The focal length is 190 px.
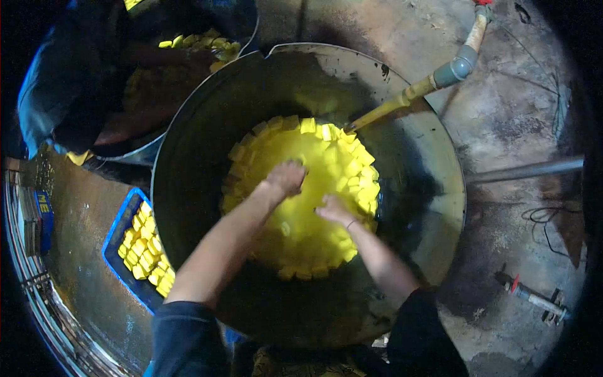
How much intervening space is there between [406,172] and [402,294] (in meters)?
0.377

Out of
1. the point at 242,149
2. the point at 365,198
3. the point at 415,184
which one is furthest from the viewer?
the point at 365,198

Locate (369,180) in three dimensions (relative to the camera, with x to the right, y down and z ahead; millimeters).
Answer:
(241, -35, 656)

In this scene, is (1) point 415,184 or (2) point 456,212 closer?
(2) point 456,212

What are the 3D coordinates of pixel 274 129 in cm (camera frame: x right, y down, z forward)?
(-8.4, -20.0, 61.0)

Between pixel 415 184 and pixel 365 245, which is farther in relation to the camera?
pixel 415 184

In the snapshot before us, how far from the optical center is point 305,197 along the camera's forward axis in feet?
2.201

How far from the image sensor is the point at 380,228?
654 millimetres

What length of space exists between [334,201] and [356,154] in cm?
23.7

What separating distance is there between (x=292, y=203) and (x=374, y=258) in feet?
1.172

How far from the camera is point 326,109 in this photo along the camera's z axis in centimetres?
65.6

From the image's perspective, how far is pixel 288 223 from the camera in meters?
0.632

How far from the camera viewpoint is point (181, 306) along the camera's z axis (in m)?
0.159

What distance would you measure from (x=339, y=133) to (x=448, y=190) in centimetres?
41.1

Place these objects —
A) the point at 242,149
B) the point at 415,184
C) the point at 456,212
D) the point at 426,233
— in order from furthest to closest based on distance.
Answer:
the point at 242,149 → the point at 415,184 → the point at 426,233 → the point at 456,212

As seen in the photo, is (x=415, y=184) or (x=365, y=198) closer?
(x=415, y=184)

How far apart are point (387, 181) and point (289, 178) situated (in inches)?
16.35

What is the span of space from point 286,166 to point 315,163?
27.1 centimetres

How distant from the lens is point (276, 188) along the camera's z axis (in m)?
0.353

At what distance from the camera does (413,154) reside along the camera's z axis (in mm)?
468

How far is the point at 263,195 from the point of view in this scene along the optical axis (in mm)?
326

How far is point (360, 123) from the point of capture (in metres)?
0.514

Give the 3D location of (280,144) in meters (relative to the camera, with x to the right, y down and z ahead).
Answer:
(-0.069, -0.159, 0.651)
